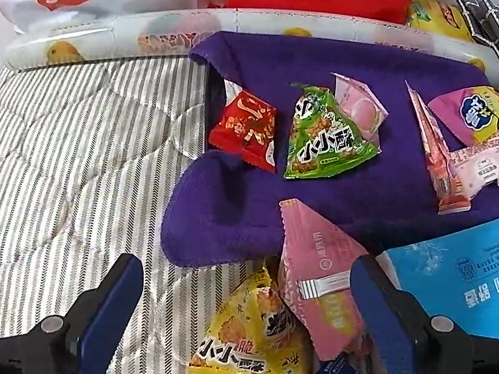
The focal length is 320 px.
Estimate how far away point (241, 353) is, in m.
0.148
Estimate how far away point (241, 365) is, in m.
0.151
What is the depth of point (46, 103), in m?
0.277
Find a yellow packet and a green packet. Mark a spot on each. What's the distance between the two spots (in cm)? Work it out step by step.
Yellow packet: at (253, 345), depth ~ 14.5 cm
Green packet: at (326, 144), depth ~ 22.0 cm
Difference in the image plane ~ 11.8 cm
Depth difference = 22.0 - 14.5 = 7.5 cm
Total distance = sqrt(difference in the image plane**2 + depth difference**2) = sqrt(11.8**2 + 7.5**2) = 14.0 cm
